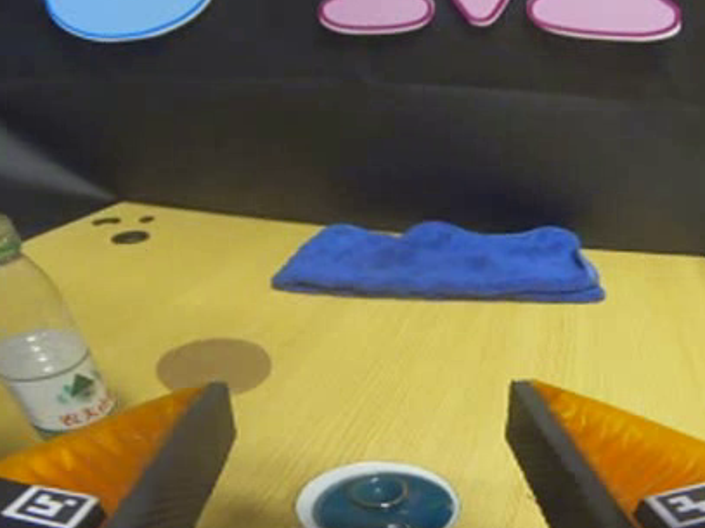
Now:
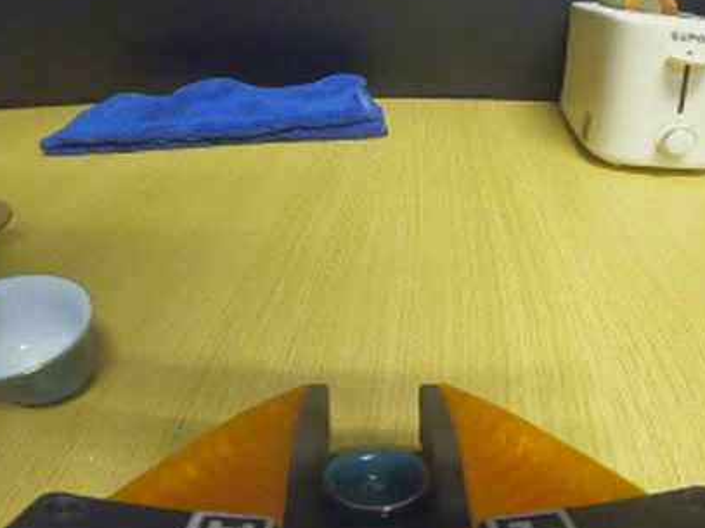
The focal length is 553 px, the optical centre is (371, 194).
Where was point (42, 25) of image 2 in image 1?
[261, 138]
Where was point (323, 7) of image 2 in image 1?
[554, 162]
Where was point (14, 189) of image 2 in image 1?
[260, 330]
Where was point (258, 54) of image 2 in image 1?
[485, 198]
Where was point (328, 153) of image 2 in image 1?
[558, 317]
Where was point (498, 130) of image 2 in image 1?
[694, 295]
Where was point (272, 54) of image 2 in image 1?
[498, 199]
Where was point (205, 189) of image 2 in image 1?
[457, 350]
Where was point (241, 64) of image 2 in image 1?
[466, 206]
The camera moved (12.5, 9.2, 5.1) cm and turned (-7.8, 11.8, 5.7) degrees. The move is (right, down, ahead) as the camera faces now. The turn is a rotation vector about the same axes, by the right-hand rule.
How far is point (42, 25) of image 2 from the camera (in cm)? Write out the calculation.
In image 1: (261, 138)
Lens distortion: too large to triangulate
Depth by eye ≈ 57.3 cm
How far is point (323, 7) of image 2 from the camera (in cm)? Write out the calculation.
In image 1: (554, 162)
Lens distortion: too large to triangulate
Depth by eye ≈ 57.2 cm
